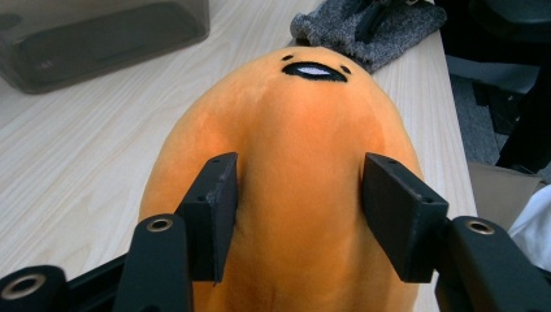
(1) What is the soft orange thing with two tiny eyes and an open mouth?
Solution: A plush toy
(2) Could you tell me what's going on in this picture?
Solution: A black two-jawed gripper is positioned around an orange plush toy with a little face, which is lying on a light wood-grain table.
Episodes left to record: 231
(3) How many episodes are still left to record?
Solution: There are 231 episodes left to record.
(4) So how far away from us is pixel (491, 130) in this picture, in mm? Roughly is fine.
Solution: The camera sees pixel (491, 130) at a depth of 1131 millimeters.
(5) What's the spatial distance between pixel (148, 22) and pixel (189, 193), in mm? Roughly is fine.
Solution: Going straight from pixel (148, 22) to pixel (189, 193) covers 253 millimeters.
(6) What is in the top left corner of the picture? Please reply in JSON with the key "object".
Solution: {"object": "translucent grey plastic container"}
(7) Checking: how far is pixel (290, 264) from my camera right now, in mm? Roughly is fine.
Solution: The distance between the lens and pixel (290, 264) is 88 millimeters.
